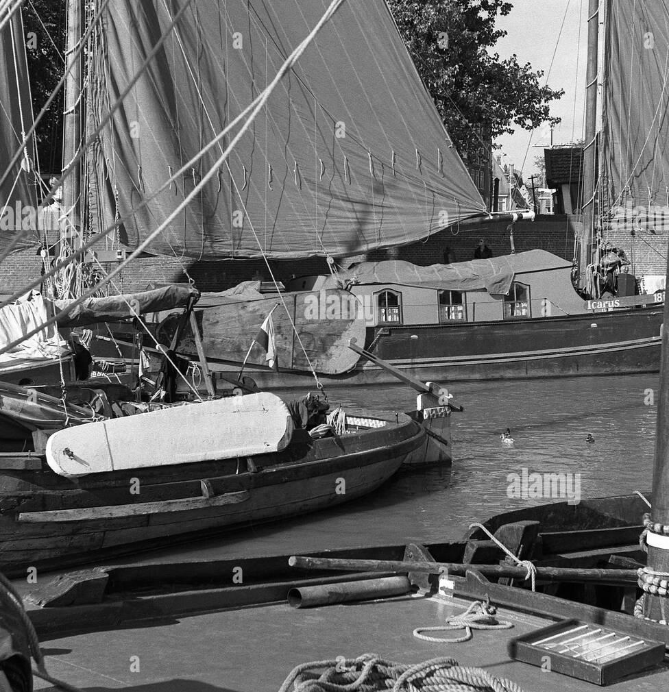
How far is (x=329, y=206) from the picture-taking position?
66.8 ft

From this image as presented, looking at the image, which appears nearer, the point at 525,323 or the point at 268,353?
the point at 268,353

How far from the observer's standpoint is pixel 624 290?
2719 centimetres

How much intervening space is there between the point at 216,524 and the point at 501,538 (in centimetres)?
512

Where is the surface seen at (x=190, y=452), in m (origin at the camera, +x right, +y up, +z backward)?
(-1.45, -1.07, -10.50)

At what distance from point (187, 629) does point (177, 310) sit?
10.0m

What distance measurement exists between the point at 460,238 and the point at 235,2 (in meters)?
14.7

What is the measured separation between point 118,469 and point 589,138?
21.0m

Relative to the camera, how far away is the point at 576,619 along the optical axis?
4980 mm

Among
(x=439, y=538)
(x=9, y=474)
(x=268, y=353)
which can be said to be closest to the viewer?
(x=9, y=474)

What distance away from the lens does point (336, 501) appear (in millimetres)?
12667

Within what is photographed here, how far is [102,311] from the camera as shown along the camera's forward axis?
1238cm

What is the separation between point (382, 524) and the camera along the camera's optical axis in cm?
1248

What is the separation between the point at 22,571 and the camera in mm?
9844

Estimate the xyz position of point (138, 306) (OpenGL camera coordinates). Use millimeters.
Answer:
(-2368, 477, -12670)

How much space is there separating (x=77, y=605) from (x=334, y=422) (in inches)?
348

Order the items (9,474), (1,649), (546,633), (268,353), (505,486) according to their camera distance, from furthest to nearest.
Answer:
(268,353) > (505,486) > (9,474) > (546,633) > (1,649)

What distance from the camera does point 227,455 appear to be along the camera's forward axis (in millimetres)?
10858

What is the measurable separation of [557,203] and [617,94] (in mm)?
18368

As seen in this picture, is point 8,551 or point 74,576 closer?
point 74,576

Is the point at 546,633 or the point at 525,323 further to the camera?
the point at 525,323

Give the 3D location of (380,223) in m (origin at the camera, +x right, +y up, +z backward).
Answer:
(0.91, 2.46, -20.86)

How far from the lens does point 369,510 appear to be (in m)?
13.0
